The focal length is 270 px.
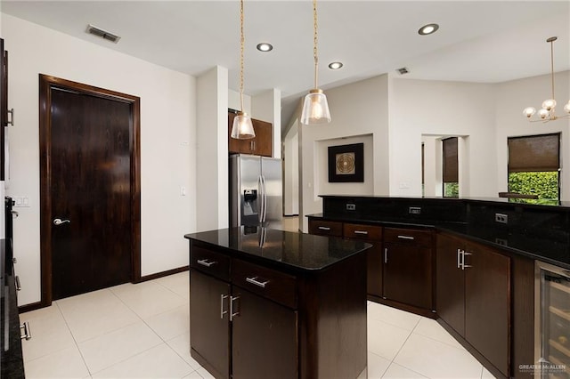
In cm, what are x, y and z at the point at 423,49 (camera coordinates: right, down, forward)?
(185, -187, 356)

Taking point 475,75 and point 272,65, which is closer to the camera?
point 272,65

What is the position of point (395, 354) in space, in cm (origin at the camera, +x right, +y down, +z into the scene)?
(86, 129, 208)

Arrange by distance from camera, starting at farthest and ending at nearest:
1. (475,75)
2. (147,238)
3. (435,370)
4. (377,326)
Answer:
(475,75) > (147,238) > (377,326) > (435,370)

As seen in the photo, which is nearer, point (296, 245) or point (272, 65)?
point (296, 245)

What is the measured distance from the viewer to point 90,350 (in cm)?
215

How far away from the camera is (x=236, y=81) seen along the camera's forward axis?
176 inches

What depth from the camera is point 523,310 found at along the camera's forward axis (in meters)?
1.60

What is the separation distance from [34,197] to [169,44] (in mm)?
2292

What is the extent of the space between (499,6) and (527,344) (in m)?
3.06

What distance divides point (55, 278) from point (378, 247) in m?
3.63

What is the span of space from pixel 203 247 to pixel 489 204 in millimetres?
2389

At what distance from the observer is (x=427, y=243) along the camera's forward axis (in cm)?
255

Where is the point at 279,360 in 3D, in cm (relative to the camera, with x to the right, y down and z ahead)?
(-3, 88, 137)

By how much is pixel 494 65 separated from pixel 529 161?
2219 millimetres

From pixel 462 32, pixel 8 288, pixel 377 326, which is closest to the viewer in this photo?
pixel 8 288

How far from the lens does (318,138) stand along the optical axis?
247 inches

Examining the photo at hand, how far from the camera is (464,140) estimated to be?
5.87 metres

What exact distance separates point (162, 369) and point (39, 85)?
311 centimetres

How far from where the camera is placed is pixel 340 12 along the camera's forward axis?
274cm

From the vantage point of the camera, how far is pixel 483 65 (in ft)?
15.8

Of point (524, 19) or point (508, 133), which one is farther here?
point (508, 133)

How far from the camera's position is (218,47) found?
3.40 meters
